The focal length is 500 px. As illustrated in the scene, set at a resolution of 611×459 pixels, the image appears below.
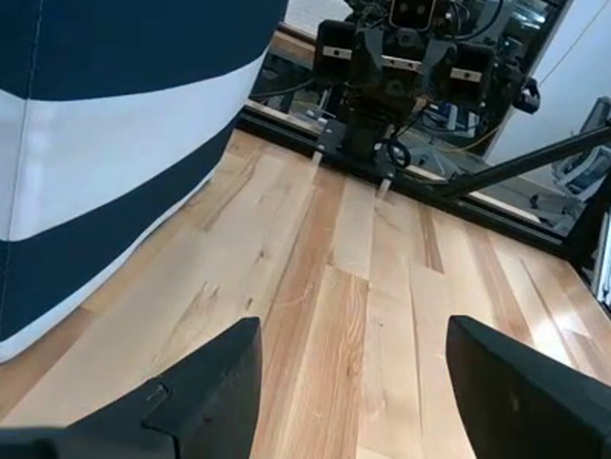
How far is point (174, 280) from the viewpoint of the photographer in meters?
0.374

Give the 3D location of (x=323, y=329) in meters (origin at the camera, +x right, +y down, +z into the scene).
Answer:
(0.014, 0.079, 0.387)

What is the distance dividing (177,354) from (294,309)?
114 mm

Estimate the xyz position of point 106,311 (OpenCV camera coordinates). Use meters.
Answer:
(-0.129, 0.053, 0.320)

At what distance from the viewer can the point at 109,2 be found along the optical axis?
176mm

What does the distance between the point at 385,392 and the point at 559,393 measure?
297 millimetres

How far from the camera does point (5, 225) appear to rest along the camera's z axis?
0.673ft

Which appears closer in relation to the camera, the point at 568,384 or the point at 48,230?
the point at 568,384

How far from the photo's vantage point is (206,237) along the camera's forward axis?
0.446 m

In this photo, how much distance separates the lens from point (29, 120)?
0.181m

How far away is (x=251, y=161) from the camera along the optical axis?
66.2cm

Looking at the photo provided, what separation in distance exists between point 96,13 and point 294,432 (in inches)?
9.21

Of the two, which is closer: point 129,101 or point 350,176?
point 129,101

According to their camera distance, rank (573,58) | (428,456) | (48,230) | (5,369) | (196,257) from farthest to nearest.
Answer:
(573,58) > (196,257) > (428,456) > (5,369) > (48,230)

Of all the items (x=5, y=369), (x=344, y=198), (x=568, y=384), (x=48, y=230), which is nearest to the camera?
(x=568, y=384)

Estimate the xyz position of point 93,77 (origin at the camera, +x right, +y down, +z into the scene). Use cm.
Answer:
(-8.0, -5.7, 19.0)

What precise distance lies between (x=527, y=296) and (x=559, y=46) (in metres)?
4.405

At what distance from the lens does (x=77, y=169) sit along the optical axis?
21.3cm

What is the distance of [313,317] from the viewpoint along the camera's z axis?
0.397 meters

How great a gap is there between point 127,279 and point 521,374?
1.065 feet

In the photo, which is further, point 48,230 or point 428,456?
point 428,456

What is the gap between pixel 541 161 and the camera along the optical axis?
0.721 meters

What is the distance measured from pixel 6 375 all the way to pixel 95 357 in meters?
0.045
